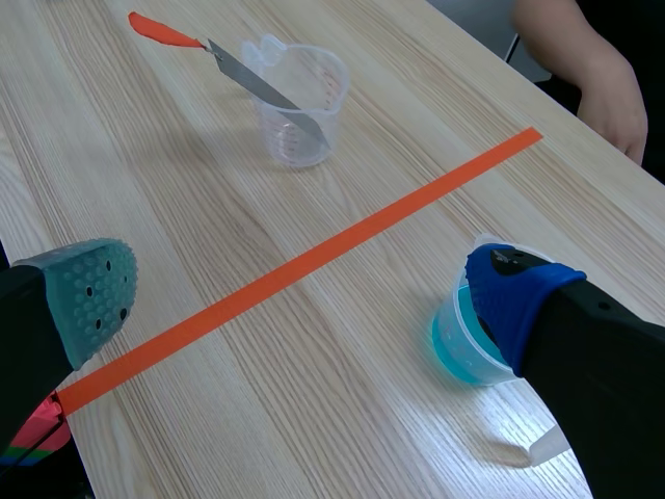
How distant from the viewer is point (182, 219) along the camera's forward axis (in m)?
0.38

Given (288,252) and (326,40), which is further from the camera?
(326,40)

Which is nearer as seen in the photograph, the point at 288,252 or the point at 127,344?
the point at 127,344

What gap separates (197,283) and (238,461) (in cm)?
14.5

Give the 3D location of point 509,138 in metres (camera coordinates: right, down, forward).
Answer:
(0.196, -0.124, 0.464)

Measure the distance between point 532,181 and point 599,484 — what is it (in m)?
0.41

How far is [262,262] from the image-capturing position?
36.4 centimetres

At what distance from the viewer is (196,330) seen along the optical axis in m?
0.33

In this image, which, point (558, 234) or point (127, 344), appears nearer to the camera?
point (127, 344)

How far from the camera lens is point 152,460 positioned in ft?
0.93

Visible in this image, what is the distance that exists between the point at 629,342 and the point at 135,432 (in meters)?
0.32

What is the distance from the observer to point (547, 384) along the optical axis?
0.09 meters

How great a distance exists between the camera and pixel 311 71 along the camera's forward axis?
1.298 ft

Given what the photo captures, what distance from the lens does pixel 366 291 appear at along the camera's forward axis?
0.36 m

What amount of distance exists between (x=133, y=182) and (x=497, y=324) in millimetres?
390

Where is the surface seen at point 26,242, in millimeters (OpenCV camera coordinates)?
(-278, -4, 357)

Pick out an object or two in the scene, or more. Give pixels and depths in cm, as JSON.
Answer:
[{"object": "blue cup", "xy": [468, 344], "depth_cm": 26.9}]

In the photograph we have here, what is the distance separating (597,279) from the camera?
0.38 m
